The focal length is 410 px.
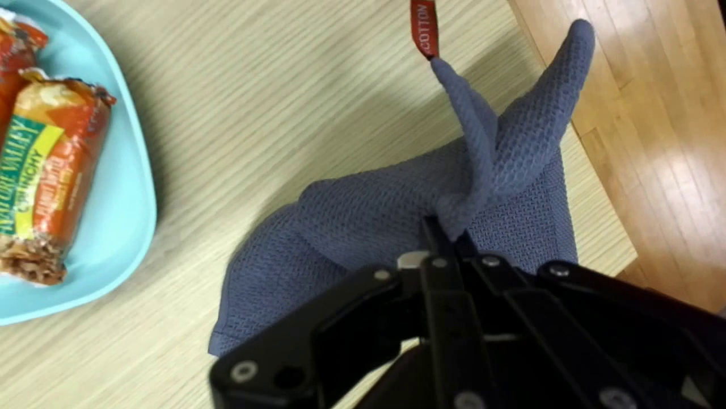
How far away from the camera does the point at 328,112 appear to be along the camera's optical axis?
0.292 metres

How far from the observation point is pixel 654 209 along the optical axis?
4.435 ft

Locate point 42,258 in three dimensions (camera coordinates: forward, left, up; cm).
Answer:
(24.5, 19.2, -3.4)

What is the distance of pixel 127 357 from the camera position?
296 mm

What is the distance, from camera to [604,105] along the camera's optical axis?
47.49 inches

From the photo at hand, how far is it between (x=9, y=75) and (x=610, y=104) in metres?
1.357

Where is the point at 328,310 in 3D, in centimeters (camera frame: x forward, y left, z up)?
(10.3, 1.0, -2.8)

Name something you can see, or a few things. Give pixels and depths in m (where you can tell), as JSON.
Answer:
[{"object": "red tag", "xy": [425, 28]}, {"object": "towel", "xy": [363, 216]}, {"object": "light blue bowl", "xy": [122, 211], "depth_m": 0.271}]

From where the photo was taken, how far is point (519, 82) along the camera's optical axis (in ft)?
1.062

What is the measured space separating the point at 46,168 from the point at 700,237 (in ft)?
5.935

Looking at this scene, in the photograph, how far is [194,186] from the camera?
28.1cm

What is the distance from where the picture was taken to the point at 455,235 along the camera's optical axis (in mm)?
147

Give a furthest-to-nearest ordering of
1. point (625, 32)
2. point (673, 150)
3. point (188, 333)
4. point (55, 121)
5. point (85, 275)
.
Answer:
point (673, 150)
point (625, 32)
point (188, 333)
point (85, 275)
point (55, 121)

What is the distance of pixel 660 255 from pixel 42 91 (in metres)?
1.690

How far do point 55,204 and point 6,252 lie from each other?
0.039 metres

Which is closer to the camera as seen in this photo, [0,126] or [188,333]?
[0,126]

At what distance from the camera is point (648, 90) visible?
48.49 inches

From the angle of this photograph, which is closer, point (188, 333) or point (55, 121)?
point (55, 121)
